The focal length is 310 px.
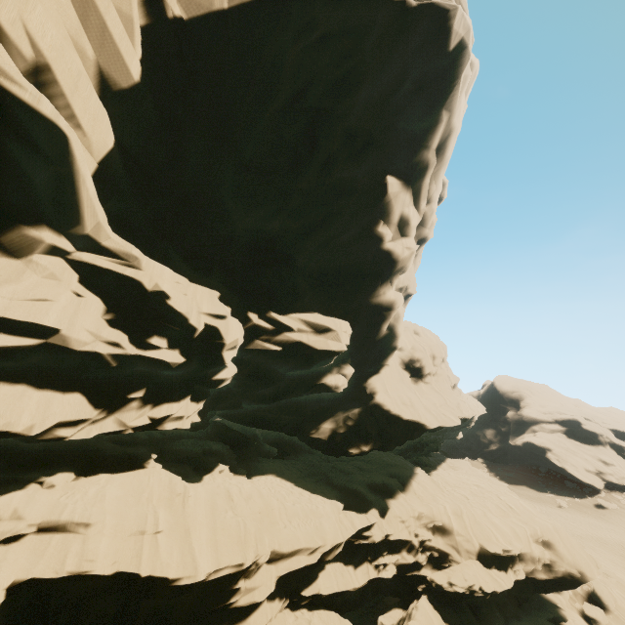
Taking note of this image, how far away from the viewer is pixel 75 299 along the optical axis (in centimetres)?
955

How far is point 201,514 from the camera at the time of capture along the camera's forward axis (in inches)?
499

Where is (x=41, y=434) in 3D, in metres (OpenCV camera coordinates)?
(-8.14, 3.65, 9.39)

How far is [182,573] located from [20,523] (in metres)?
4.88

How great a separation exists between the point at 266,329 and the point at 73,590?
38.9ft

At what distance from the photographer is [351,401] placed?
25328 mm

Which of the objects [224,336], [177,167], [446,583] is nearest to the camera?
[224,336]

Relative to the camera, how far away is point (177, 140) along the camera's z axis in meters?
14.3

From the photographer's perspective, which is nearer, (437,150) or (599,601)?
(437,150)

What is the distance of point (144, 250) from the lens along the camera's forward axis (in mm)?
13023

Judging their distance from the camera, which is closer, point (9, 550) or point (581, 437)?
point (9, 550)

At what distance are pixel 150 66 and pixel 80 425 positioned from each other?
44.1 ft

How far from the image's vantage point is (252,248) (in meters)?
19.3

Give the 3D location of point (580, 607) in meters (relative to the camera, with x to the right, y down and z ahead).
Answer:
(21.62, 23.82, 25.20)

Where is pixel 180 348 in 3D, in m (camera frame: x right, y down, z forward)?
(-5.30, 1.43, 12.52)

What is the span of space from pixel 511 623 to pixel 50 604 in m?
27.6

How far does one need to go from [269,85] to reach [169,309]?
12717 millimetres

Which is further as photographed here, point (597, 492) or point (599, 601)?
point (597, 492)

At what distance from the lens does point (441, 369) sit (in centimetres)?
3030

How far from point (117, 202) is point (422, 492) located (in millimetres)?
26296

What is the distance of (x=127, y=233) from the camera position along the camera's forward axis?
12.3 m

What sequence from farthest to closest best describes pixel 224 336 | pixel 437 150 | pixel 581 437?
1. pixel 581 437
2. pixel 437 150
3. pixel 224 336

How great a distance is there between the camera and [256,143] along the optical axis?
16.9 meters
